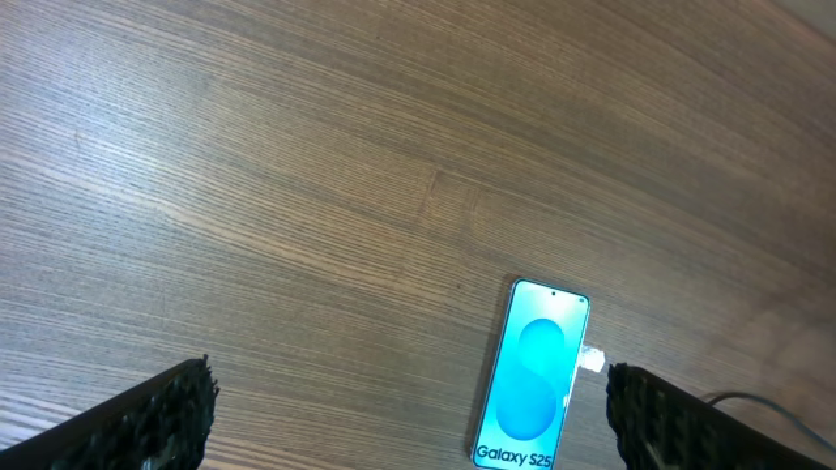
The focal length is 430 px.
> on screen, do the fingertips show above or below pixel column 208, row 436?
The fingertips appear above pixel column 208, row 436 in the image.
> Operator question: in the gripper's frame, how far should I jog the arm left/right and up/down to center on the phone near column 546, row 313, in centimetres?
Go 10.0 cm to the right and 12.8 cm down.
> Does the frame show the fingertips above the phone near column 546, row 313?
No.
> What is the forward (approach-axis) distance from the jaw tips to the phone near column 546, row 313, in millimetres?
About 200 mm.
